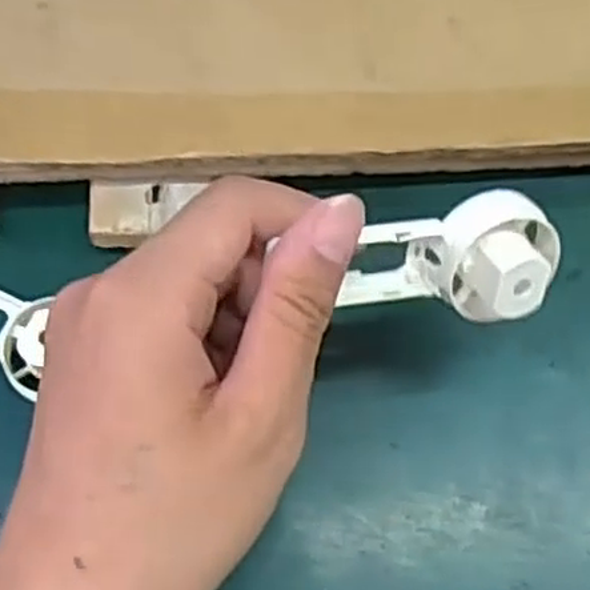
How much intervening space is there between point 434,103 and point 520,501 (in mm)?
158

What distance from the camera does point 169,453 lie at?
8.84 inches

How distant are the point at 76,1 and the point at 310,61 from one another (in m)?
0.098

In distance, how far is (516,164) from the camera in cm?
37.2

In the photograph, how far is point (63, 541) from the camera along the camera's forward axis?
0.224 metres

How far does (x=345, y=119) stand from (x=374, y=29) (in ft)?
0.157

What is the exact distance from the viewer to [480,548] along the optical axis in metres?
0.339

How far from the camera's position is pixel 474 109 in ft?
1.222

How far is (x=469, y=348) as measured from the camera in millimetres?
362

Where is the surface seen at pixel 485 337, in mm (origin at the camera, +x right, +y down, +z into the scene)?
(74, 17, 364)

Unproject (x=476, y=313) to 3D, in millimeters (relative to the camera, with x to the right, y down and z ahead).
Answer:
(57, 6, 295)

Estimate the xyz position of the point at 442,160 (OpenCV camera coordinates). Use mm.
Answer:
(58, -53, 366)

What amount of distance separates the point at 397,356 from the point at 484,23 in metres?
0.147

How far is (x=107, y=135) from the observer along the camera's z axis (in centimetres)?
35.3

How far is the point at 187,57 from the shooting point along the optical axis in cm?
36.9

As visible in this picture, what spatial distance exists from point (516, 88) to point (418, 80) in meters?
0.039

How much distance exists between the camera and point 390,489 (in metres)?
0.343
